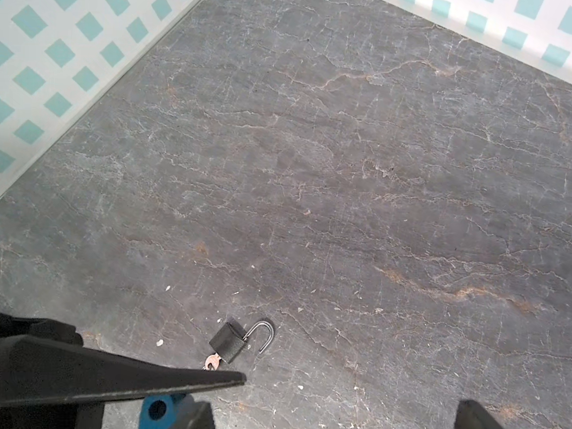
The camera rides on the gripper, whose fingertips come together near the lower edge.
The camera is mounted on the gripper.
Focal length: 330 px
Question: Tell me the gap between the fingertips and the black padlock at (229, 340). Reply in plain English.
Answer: Around 0.303 meters to the black padlock at (229, 340).

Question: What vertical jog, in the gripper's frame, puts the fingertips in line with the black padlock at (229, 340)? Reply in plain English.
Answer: The gripper should go 0.175 meters down.

